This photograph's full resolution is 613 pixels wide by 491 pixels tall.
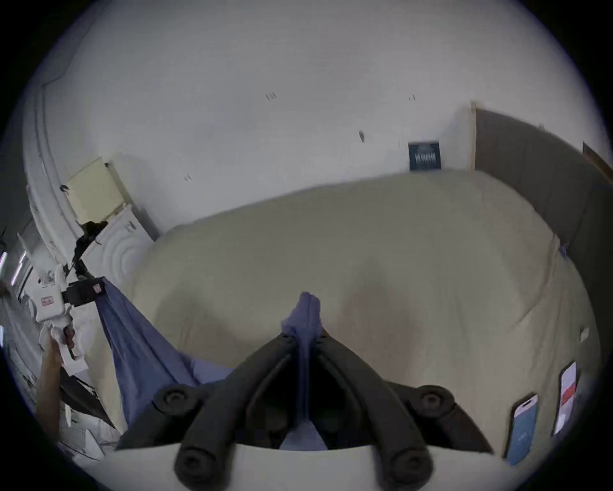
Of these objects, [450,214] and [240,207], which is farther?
[240,207]

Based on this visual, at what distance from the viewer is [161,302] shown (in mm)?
505

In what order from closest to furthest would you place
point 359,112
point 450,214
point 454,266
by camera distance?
1. point 454,266
2. point 450,214
3. point 359,112

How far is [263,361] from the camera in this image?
0.070 m

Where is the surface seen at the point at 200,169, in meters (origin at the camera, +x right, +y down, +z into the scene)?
(-0.598, -0.429, 0.858)

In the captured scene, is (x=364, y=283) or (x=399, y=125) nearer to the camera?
(x=364, y=283)

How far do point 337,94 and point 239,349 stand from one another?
3.077ft

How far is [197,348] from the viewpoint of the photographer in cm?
34.2

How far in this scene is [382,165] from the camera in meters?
0.776

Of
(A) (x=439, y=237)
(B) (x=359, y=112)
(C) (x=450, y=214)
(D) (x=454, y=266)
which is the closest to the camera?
(D) (x=454, y=266)

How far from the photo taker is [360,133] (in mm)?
695

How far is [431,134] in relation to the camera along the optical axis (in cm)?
62.8

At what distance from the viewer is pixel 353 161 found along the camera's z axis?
0.785 metres

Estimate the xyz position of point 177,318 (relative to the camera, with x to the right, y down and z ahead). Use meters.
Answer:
(-0.390, 0.218, 0.431)

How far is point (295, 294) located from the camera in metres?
0.403

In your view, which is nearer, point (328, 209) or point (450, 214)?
point (450, 214)

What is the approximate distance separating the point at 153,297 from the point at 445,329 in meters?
0.921

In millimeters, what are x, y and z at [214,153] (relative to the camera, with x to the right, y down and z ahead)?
(-483, -484, 796)

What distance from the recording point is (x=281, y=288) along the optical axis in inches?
16.81

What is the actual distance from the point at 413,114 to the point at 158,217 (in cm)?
177.8

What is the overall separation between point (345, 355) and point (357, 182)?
82.3 centimetres

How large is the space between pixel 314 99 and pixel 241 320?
85.0 cm

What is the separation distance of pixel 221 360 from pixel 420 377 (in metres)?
0.384
